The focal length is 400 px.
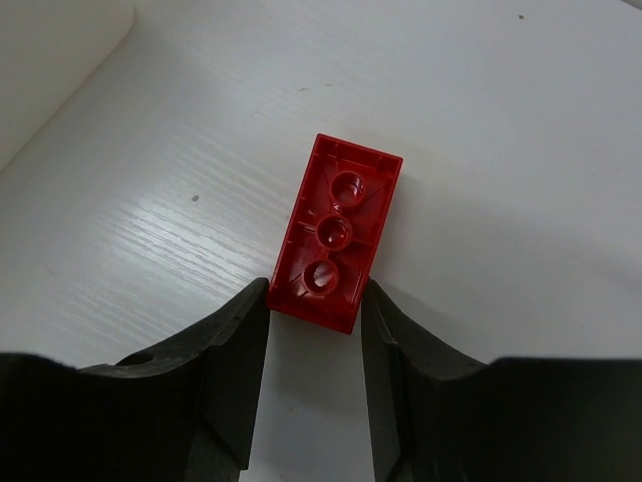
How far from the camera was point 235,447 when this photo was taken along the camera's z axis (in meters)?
0.093

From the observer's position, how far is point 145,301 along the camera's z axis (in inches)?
6.04

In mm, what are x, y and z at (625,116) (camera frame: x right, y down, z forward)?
(124, -51, 163)

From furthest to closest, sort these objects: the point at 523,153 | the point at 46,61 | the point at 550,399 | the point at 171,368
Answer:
1. the point at 523,153
2. the point at 46,61
3. the point at 171,368
4. the point at 550,399

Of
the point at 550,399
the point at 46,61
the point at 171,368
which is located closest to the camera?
the point at 550,399

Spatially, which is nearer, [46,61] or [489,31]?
[46,61]

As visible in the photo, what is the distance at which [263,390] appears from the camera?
0.500 feet

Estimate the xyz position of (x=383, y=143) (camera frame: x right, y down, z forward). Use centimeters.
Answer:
(2.2, -3.8, 16.0)

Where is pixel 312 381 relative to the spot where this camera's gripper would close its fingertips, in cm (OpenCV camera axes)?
(-0.1, 3.7, 0.4)

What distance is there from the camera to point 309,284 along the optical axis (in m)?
0.133

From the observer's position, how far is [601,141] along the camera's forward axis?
0.162 meters

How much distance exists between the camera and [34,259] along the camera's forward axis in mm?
153

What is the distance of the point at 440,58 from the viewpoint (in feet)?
0.534

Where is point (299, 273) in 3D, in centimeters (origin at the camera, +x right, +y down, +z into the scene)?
(-1.1, 1.2, 13.9)

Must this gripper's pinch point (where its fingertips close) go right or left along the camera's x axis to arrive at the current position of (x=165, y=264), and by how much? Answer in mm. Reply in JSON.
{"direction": "left", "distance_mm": 59}

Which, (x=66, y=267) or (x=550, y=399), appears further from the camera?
(x=66, y=267)

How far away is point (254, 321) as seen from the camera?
11.4 cm

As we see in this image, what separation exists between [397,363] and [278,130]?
113 mm

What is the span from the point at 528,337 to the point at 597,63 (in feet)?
0.389

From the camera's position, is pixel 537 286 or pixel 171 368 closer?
pixel 171 368

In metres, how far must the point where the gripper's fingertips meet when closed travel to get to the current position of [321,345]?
0.024

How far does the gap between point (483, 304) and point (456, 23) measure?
0.384 feet

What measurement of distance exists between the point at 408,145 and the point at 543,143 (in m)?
0.056

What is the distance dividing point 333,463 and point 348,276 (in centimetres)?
7.5

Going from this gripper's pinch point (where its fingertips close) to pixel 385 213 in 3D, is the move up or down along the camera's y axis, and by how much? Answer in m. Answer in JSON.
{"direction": "up", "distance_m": 0.027}

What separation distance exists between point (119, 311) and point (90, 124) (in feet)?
0.250

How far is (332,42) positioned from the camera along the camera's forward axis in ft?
0.531
